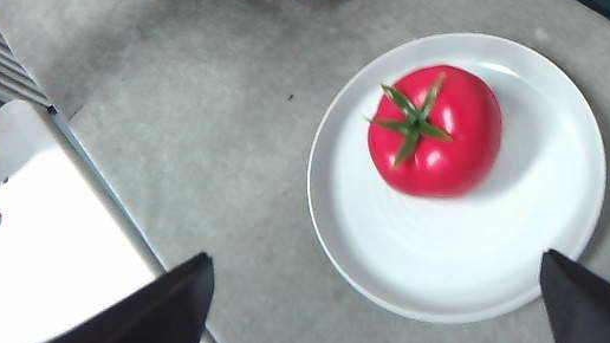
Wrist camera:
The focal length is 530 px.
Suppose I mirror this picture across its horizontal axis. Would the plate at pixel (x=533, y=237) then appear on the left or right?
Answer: right
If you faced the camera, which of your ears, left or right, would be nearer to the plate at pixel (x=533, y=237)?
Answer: left
